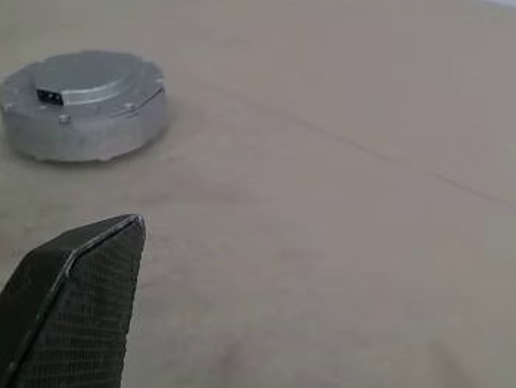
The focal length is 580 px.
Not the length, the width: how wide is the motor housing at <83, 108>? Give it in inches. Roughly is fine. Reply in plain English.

The true width of the motor housing at <83, 108> is 3 in.

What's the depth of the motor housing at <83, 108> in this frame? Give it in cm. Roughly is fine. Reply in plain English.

The motor housing at <83, 108> sits 30 cm from the camera.

